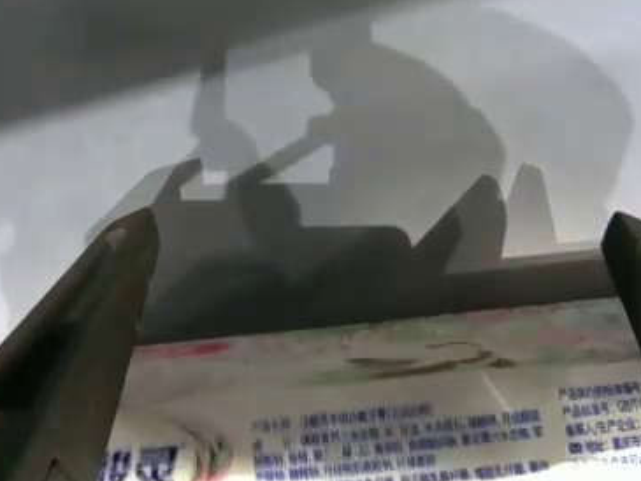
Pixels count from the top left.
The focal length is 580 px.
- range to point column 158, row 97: 16.4 centimetres
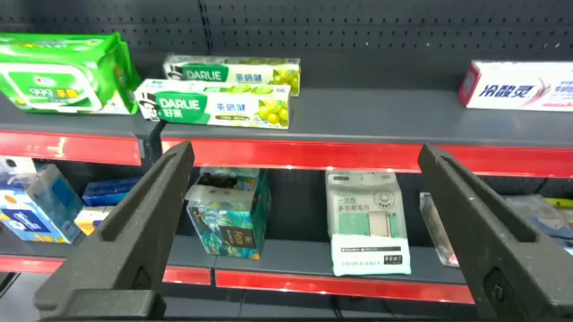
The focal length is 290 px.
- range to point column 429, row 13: 56.6 centimetres
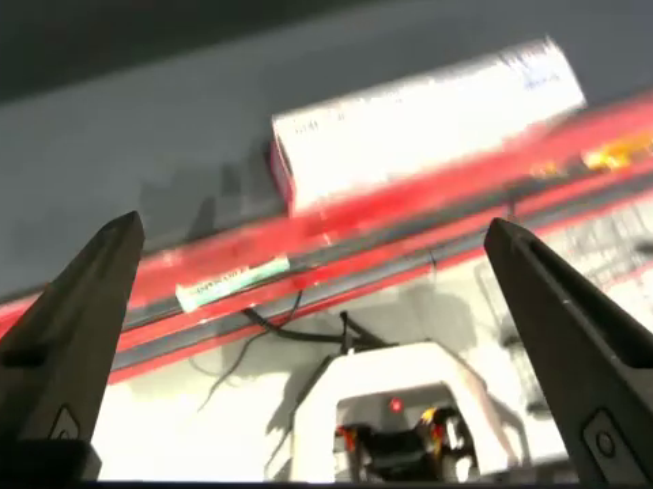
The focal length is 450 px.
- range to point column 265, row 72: 33.5 centimetres
